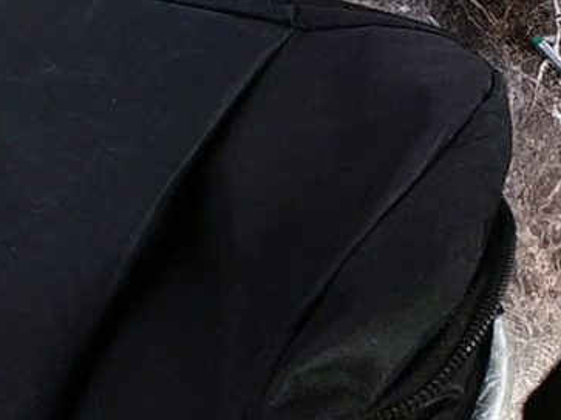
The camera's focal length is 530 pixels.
Which has the lower depth value, the point at (547, 142) or the point at (328, 98)?
=> The point at (328, 98), it seems.
Can you tell me whether the point at (107, 23) or the point at (156, 331) is closer to the camera?
=> the point at (156, 331)
Depth of the point at (6, 159) from the viewer (millimeters)? A rough figure will do.
=> Estimated at 237 mm.
How far is the point at (465, 416) from where the picture was taken (millimeters)? A rough figure will do.
=> It's 252 mm away.
the depth at the point at (180, 152) (millimeters)? A rough figure will do.
=> It's roughly 241 mm from the lens.
